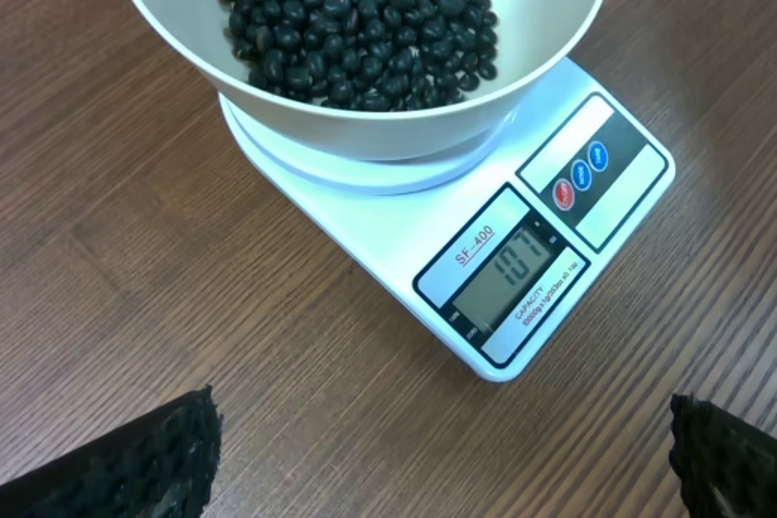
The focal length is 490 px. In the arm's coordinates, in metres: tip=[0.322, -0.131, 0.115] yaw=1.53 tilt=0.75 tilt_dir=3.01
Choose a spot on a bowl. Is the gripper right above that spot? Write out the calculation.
Bowl: at (545, 62)
Going straight down, the gripper lands at: (427, 407)
Gap right in the image ≈ 0.033 m
Gap up in the image ≈ 0.114 m
Image right, in the arm's axes = (cos(yaw), sin(yaw)) = (cos(1.53), sin(1.53)) = (0.041, 0.999)
Image up, in the arm's axes = (-sin(yaw), cos(yaw)) = (-0.999, 0.041)
Move = gap right × image right + gap up × image up = 0.033 × (0.041, 0.999) + 0.114 × (-0.999, 0.041) = (-0.113, 0.038) m
Goal = tip + move = (0.322, -0.131) + (-0.113, 0.038) = (0.209, -0.093) m
Length of the move = √((-0.113)² + 0.038²) = 0.119 m
Lined up (within 0.02 m)? 0.119 ≥ 0.02, so no
